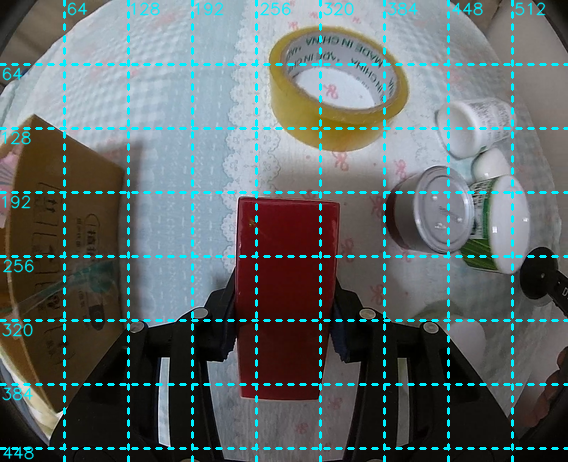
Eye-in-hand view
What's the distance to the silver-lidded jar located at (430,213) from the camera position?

89 millimeters

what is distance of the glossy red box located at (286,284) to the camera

86 millimeters

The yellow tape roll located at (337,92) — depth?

124 millimeters

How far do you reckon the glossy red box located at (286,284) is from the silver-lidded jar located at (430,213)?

76 millimeters

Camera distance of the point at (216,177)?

117 millimeters

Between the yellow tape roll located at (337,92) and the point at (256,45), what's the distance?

77 millimeters

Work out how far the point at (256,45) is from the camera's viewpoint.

129 millimeters

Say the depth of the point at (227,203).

115 millimeters

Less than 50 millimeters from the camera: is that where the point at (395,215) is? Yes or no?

no

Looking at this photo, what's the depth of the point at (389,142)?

120 millimeters

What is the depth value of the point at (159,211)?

114 millimeters

